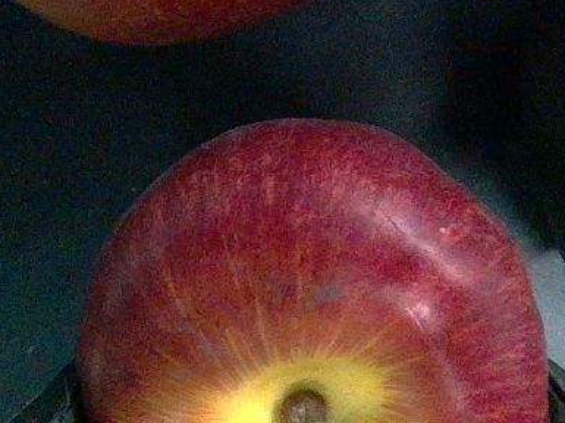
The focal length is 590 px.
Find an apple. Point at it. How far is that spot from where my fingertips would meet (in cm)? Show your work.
Where the fingertips would meet: pixel (311, 375), depth ≈ 10.0 cm
Apple: pixel (313, 345), depth ≈ 7.3 cm
Forward = object depth − fingertip depth = 7.3 − 10.0 = -2.7 cm
Right of the fingertips ≈ -0.2 cm
Down from the fingertips ≈ -1.0 cm
Straight-line distance = √(forward² + right² + down²) = √((-2.7)² + (-0.2)² + (-1.0)²) = 2.9 cm
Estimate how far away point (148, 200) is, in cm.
8.0
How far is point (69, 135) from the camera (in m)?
0.161
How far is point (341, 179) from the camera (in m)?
0.074
